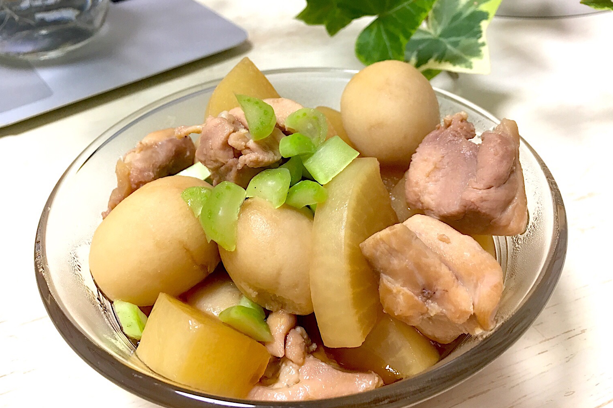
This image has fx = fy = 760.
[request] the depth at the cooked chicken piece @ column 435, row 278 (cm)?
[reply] 18.8
